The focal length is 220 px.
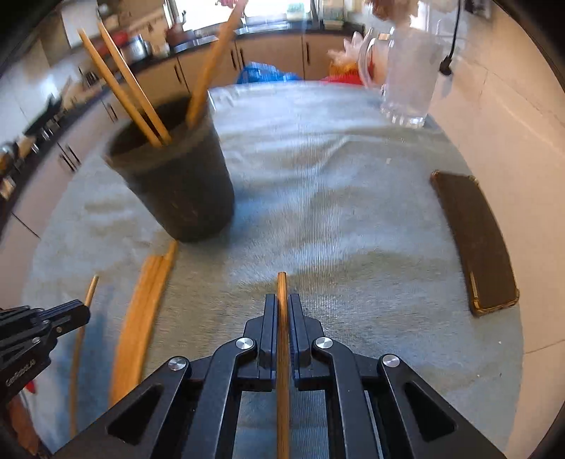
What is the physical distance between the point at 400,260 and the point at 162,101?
23.1cm

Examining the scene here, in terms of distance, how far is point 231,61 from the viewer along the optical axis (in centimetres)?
89.5

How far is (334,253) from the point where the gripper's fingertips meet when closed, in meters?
0.061

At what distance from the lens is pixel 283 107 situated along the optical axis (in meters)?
0.286

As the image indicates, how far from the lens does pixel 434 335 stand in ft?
0.402

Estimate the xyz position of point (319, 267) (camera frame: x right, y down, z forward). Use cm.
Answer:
(3.0, 1.7, 15.9)

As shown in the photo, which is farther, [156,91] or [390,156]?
[156,91]

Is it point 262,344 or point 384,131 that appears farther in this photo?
point 384,131

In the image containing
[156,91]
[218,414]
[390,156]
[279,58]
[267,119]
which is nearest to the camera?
[218,414]

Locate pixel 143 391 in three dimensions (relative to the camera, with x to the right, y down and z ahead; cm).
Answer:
(-4.2, 4.6, 4.6)

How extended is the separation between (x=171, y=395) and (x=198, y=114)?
0.139 meters

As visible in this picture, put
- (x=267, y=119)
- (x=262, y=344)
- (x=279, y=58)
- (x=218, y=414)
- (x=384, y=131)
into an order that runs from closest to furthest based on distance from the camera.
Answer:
(x=218, y=414), (x=262, y=344), (x=384, y=131), (x=267, y=119), (x=279, y=58)

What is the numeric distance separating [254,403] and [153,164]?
0.159 metres

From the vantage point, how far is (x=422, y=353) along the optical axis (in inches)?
4.64

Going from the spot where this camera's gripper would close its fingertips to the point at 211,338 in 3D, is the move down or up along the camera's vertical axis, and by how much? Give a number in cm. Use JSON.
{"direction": "down", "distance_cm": 3.0}

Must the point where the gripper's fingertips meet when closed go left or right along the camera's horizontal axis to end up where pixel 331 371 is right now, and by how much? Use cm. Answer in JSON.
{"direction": "right", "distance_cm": 1.7}

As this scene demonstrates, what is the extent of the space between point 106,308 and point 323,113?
359 mm

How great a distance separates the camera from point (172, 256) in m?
0.172

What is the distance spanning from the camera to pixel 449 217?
0.167 metres

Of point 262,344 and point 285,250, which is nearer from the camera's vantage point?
point 262,344

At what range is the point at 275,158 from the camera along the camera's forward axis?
22.3cm

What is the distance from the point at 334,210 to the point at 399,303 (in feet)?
0.311

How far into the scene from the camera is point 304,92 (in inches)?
12.35

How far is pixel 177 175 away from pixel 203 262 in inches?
3.05

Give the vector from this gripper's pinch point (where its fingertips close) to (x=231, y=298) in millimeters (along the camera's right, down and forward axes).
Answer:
(-36, 3, 24)

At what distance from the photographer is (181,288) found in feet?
0.521

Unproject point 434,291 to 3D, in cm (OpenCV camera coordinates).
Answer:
(12.5, 3.8, 13.9)
